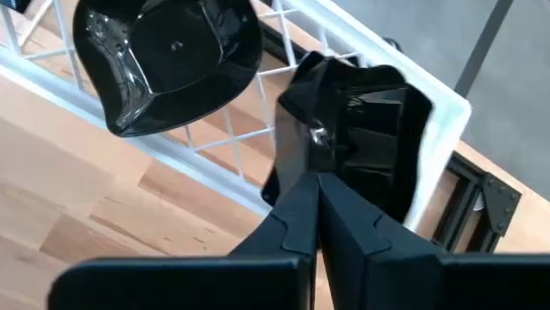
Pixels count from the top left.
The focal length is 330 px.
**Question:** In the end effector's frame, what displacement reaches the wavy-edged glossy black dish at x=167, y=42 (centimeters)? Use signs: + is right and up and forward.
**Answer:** [-7.6, +3.7, +8.3]

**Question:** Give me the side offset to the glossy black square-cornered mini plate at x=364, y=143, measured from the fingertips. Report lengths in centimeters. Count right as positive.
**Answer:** +3.1

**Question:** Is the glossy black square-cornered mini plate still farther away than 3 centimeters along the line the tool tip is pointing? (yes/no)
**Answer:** yes

